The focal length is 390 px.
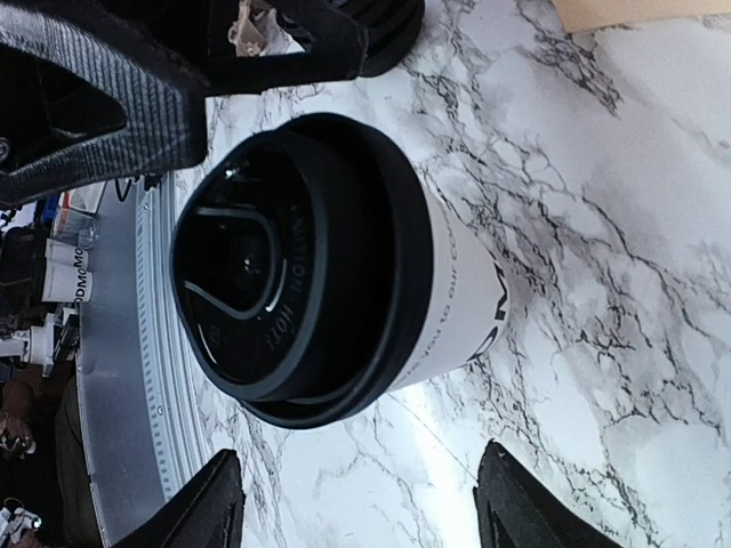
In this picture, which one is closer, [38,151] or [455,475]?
[38,151]

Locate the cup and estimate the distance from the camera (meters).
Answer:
[343, 263], 0.079 meters

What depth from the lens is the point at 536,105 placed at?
0.585ft

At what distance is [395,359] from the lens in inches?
3.35

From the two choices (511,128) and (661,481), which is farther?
(511,128)

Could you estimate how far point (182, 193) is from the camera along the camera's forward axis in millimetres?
419

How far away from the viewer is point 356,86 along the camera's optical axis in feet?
0.864

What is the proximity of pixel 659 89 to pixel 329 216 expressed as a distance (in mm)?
179

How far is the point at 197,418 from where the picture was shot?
33.0 cm

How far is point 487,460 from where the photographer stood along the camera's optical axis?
0.088 metres

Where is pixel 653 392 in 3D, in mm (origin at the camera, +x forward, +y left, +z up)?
(126, -124, -50)

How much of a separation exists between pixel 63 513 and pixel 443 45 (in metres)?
1.141

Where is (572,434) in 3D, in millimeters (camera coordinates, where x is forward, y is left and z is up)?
(145, -95, -72)

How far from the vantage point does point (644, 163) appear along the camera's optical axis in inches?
5.54

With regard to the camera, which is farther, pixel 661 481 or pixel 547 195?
pixel 547 195

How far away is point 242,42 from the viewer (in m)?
0.337

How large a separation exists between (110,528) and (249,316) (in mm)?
730

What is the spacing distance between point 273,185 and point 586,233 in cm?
13.9
